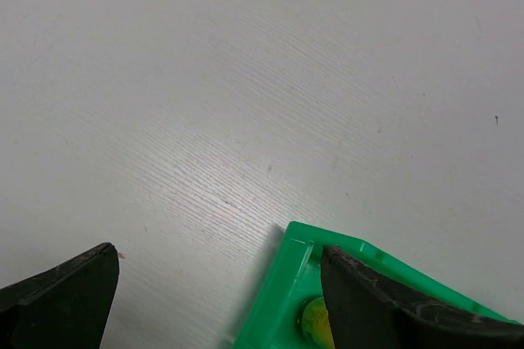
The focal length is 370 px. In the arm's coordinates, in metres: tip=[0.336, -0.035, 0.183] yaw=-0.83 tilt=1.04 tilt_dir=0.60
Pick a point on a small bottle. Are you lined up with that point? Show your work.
Small bottle: at (313, 322)
Where the gripper would land if lowered straight down: (182, 257)
Offset right in the picture: about 0.104 m
Offset up in the picture: about -0.053 m
Picture right, in the arm's axes = (cos(yaw), sin(yaw)) = (cos(-0.83), sin(-0.83)) = (0.675, -0.738)
Picture up, in the arm's axes = (-sin(yaw), cos(yaw)) = (0.738, 0.675)
Move = offset right * picture right + offset up * picture up = 0.104 * (0.675, -0.738) + (-0.053) * (0.738, 0.675) = (0.031, -0.113) m
Goal = tip + move = (0.336, -0.035) + (0.031, -0.113) = (0.367, -0.148) m
Distance to move = sqrt(0.031^2 + (-0.113)^2) = 0.117 m
Lined up (within 0.02 m)? 0.117 >= 0.02, so no
